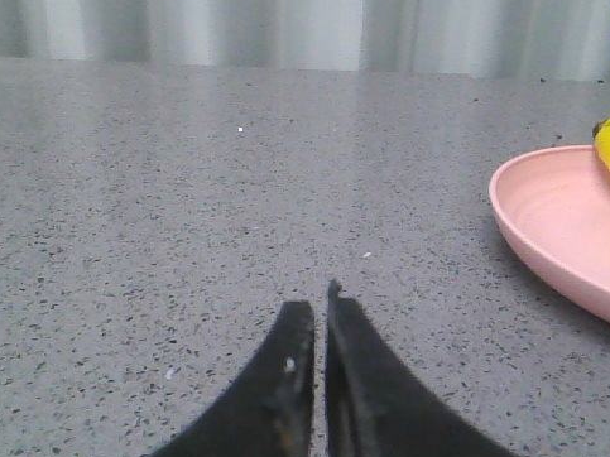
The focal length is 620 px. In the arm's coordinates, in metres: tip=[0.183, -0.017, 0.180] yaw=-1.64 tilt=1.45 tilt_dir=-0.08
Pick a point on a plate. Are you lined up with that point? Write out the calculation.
Plate: pixel (558, 236)
Spot straight below the gripper: below the image
Offset right in the image ≈ 0.135 m
Offset up in the image ≈ 0.191 m
Image right, in the arm's axes = (cos(yaw), sin(yaw)) = (cos(-1.64), sin(-1.64)) = (-0.069, -0.998)
Image up, in the arm's axes = (-sin(yaw), cos(yaw)) = (0.998, -0.069)
Move = offset right × image right + offset up × image up = 0.135 × (-0.069, -0.998) + 0.191 × (0.998, -0.069) = (0.181, -0.148) m
Goal = tip + move = (0.183, -0.017) + (0.181, -0.148) = (0.364, -0.165) m
Distance to move = √(0.181² + (-0.148)²) = 0.234 m
Lined up (within 0.02 m)? 0.234 ≥ 0.02, so no
